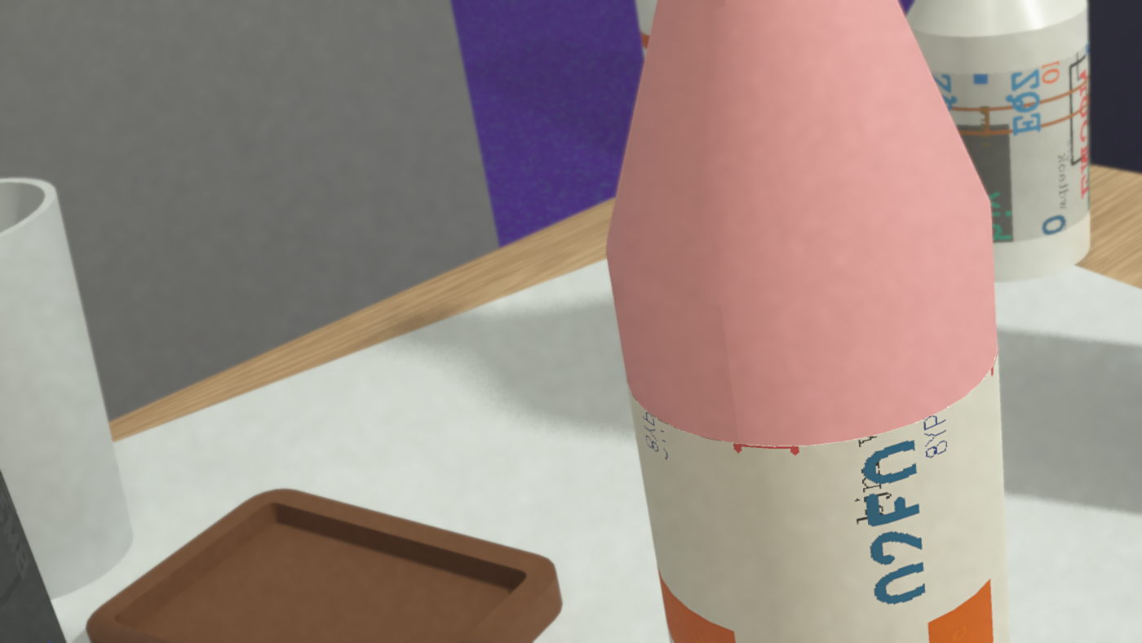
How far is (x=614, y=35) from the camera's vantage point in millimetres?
3726

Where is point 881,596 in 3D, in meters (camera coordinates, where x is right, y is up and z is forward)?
(0.048, -0.042, 0.225)

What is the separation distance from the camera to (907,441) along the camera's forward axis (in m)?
0.21

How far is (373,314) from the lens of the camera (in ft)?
1.90

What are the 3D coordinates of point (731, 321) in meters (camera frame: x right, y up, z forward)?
(0.023, 0.000, 0.208)

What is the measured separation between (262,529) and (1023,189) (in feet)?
0.90

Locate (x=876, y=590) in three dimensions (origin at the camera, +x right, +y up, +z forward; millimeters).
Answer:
(47, -41, 224)

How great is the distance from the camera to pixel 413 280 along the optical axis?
3.251 feet

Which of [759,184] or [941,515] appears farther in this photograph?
[941,515]

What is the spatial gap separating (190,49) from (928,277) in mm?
719

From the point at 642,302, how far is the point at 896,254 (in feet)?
0.12

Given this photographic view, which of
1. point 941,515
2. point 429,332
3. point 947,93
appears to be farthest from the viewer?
point 429,332

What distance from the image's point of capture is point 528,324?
1.777ft

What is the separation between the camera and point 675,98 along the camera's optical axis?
20.9 centimetres

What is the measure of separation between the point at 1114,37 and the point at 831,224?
65.81 inches

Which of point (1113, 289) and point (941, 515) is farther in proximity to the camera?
point (1113, 289)

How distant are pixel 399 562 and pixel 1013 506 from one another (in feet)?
0.55

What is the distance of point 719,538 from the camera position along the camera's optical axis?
0.23m

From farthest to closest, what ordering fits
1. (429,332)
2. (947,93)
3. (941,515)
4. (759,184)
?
(429,332) > (947,93) > (941,515) > (759,184)

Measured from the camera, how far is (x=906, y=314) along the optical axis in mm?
207

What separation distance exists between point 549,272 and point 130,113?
366 millimetres

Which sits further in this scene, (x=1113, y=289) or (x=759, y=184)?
(x=1113, y=289)

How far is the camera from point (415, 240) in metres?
0.98
